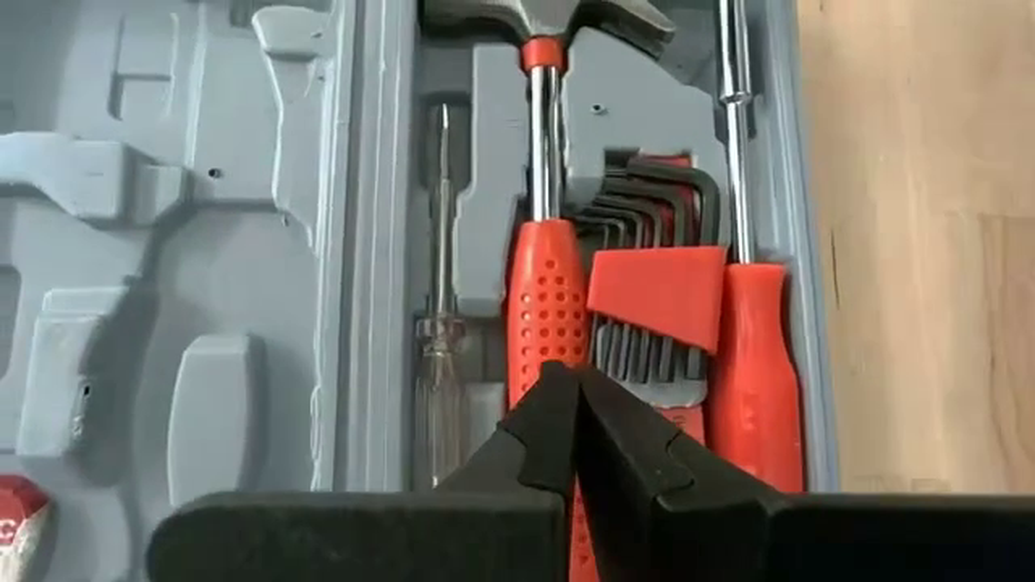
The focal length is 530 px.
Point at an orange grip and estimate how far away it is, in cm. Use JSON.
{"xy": [752, 409], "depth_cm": 13.1}
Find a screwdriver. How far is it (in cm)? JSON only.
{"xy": [440, 328], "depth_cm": 13.9}
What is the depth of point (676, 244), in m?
0.141
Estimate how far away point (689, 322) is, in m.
0.133
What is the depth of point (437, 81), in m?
0.152
